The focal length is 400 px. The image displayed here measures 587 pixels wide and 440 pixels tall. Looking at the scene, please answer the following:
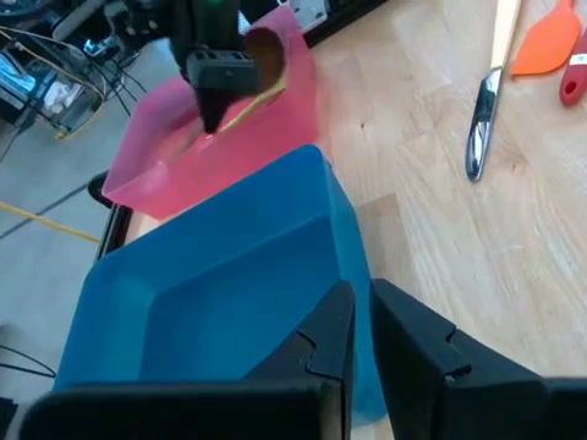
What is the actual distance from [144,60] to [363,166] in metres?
4.449

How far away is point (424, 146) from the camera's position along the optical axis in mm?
319

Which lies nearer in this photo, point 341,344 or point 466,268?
point 341,344

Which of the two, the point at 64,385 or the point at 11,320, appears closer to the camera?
the point at 64,385

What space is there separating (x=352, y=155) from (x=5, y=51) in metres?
5.211

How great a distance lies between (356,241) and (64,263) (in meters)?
2.918

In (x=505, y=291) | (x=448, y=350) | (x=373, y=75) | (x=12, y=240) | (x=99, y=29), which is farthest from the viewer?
(x=12, y=240)

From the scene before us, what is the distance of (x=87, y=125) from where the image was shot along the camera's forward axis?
4.160 m

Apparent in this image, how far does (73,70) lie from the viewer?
176.49 inches

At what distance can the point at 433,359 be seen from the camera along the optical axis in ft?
0.201

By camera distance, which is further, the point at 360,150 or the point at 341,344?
the point at 360,150

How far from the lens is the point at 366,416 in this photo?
21.0 cm

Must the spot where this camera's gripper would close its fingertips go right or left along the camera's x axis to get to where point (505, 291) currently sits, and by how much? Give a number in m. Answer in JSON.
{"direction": "right", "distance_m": 0.108}

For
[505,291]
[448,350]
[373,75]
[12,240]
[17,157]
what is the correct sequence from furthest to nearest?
[17,157]
[12,240]
[373,75]
[505,291]
[448,350]

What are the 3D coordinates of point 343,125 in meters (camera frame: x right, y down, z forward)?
(0.050, -0.094, 0.393)

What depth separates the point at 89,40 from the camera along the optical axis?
0.898m

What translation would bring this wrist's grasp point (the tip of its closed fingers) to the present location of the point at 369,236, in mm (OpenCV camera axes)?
(42, -8, 194)

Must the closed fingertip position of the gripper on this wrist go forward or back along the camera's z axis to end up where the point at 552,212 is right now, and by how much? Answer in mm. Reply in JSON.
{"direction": "forward", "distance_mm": 123}

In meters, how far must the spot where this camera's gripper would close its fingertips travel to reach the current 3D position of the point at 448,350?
0.045

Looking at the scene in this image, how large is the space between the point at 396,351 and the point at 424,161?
0.258m

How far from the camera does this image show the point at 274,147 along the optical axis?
16.10 inches

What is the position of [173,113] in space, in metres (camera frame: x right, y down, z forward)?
(-0.167, -0.150, 0.567)

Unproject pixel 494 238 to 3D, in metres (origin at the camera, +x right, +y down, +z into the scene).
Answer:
(0.129, 0.012, 0.244)

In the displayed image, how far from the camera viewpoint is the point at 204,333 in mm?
348

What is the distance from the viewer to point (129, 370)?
36.1cm

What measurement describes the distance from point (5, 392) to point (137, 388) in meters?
2.866

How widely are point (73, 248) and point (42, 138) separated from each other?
9.265ft
